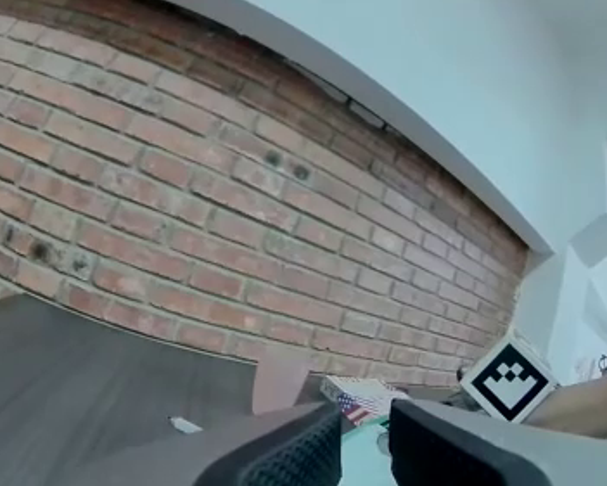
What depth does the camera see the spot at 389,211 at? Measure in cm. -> About 69.3 cm
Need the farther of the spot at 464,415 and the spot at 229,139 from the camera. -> The spot at 229,139
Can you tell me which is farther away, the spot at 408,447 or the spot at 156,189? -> The spot at 156,189
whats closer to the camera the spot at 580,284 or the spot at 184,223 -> The spot at 184,223
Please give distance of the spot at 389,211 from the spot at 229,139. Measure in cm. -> About 43.9 cm
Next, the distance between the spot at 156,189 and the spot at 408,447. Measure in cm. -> About 59.3 cm
